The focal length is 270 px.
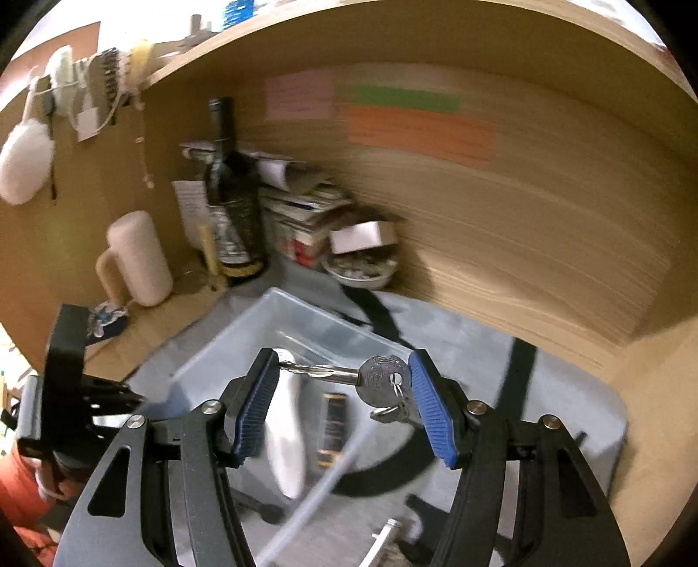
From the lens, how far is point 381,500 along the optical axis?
0.183 m

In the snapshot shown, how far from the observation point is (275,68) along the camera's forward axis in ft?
1.101

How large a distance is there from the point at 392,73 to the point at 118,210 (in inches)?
17.97

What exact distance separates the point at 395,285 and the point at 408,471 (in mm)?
300

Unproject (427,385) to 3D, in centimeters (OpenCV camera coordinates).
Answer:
(3.1, 3.5, 9.1)

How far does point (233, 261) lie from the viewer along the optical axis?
0.347 meters

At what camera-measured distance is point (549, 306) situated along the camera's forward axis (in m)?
0.310

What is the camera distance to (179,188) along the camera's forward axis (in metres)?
0.383

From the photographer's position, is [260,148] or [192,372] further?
[260,148]

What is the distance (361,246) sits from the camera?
0.362m

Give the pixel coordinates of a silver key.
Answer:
[349, 374]

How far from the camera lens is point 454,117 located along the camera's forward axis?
0.864 feet

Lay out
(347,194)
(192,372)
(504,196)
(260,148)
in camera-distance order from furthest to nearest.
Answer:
(260,148)
(347,194)
(504,196)
(192,372)

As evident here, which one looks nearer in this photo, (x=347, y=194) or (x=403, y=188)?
(x=403, y=188)

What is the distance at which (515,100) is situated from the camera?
0.671 feet

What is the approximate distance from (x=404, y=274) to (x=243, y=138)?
16.61 inches

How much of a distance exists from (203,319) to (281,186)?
21.6cm

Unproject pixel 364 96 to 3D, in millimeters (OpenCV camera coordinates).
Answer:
(30, -272, 308)
